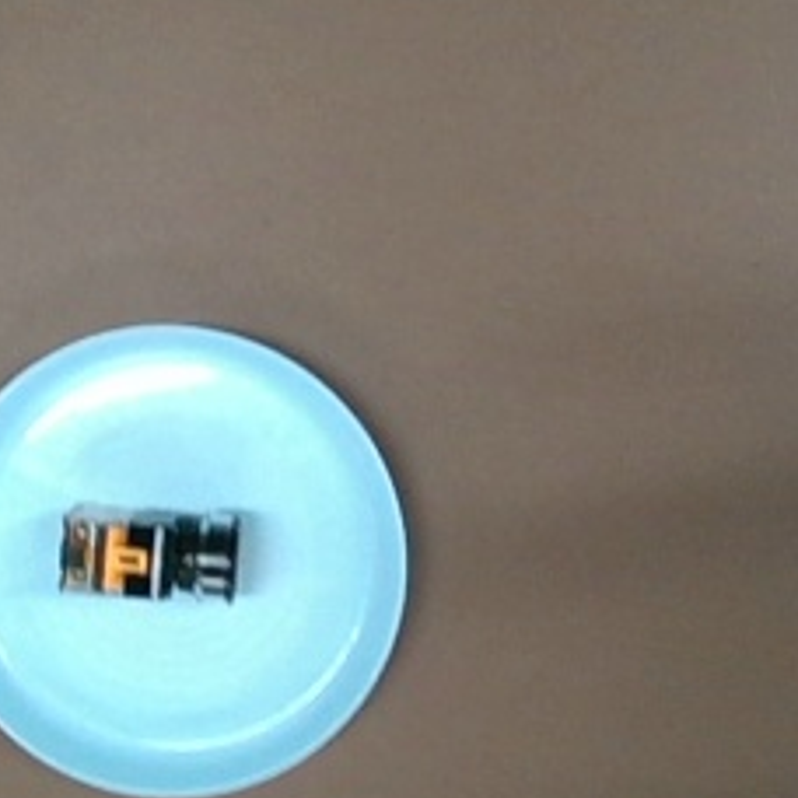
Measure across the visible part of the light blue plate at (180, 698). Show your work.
True size ≈ 18.6 cm
Edge pixels: (168, 327), (168, 796)
Size in pixels = 796 − 327 = 469 px
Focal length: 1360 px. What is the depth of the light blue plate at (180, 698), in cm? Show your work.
Distance = focal length × true size ÷ size in pixels = 1360 × 18.6 ÷ 469 = 53.9 cm
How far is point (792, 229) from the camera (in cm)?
53.5
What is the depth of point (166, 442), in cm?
53.6
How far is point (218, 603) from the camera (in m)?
0.540
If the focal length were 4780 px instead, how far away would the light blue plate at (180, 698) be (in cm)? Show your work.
Distance = focal length × true size ÷ size in pixels = 4780 × 18.6 ÷ 469 = 189.6 cm
